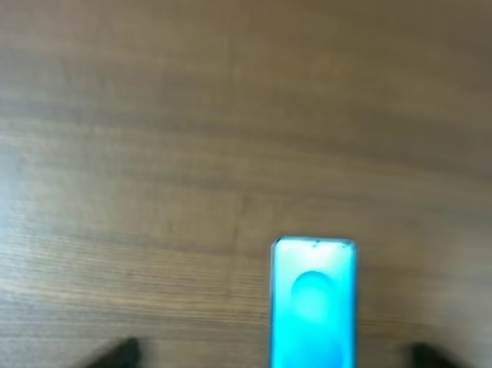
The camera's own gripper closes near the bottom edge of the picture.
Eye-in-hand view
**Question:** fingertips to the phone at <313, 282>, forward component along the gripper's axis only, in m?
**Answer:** About 0.206 meters, forward only.

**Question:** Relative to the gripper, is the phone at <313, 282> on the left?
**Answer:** No

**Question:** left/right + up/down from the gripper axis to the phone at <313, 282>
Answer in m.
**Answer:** The gripper should go 0.026 meters right and 0.124 meters down.

